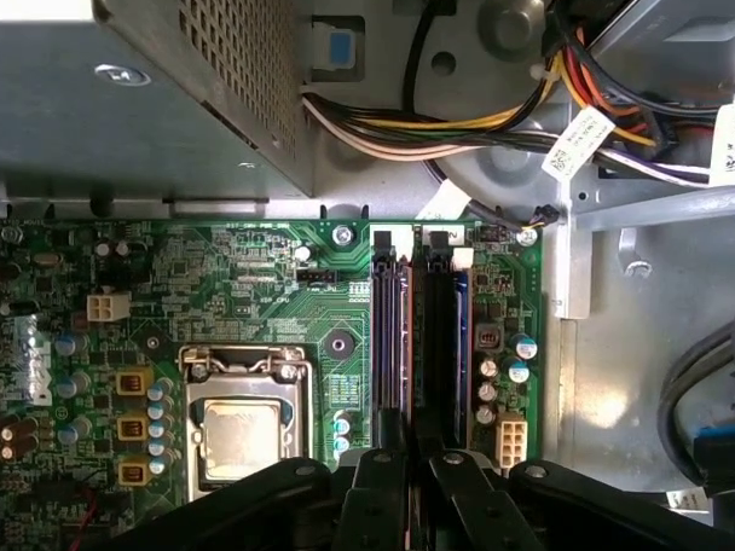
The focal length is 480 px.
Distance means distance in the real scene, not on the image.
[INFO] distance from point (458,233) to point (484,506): 117 mm
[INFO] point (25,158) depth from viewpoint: 115 mm
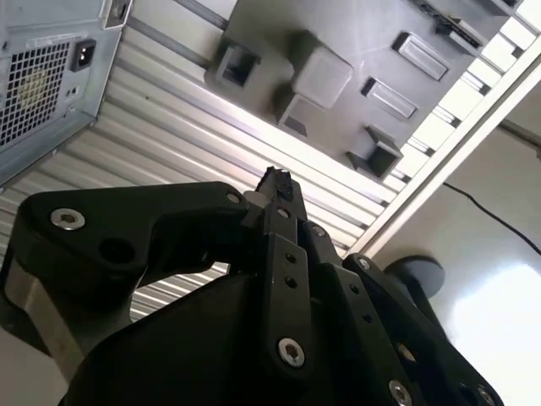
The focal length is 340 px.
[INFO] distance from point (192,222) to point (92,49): 275 mm
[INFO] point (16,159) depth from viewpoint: 239 mm
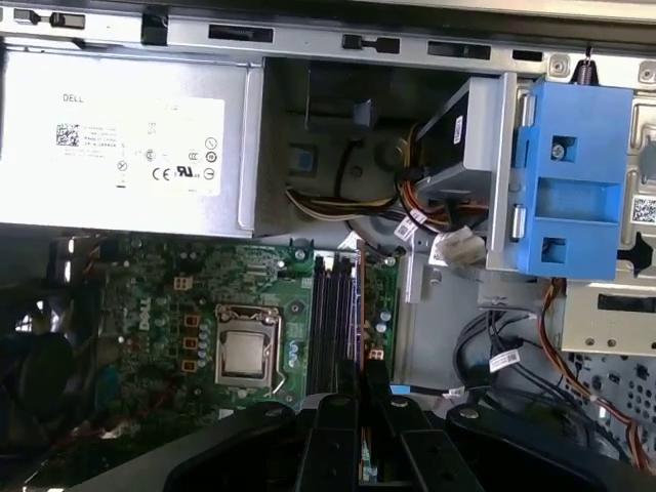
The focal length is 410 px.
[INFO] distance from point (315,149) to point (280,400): 208 mm
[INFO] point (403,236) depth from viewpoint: 305 mm
